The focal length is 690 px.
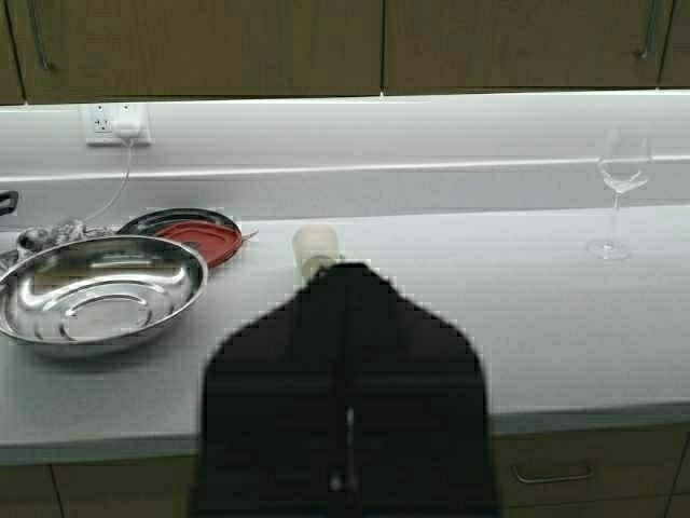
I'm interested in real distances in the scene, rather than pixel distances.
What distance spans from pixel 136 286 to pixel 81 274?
0.075 metres

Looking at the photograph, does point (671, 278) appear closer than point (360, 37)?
No

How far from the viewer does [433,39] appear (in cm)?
75.8

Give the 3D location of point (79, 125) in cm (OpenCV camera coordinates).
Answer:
(-47.0, -18.0, 108.0)

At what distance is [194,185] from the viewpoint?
3.675 ft

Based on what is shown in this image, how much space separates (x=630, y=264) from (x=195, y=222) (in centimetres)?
67.1

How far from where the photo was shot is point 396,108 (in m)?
1.100

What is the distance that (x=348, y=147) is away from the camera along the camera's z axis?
111.9cm

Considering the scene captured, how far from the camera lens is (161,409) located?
737 mm

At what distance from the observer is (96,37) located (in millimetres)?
713

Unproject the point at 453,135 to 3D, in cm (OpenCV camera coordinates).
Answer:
(11.8, -17.0, 112.2)

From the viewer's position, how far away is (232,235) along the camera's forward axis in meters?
1.061

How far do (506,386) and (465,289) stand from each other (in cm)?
21.1

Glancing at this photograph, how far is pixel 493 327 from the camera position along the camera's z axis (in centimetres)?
89.5

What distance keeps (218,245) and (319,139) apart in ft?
0.771

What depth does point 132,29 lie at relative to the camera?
0.713m

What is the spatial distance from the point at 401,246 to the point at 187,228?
0.332 metres

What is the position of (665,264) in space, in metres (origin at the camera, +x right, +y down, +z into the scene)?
(0.436, 0.037, 1.059)

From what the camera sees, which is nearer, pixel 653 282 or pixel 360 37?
pixel 360 37

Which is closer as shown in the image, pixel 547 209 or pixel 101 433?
pixel 101 433

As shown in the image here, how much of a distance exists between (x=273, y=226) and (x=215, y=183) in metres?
0.116
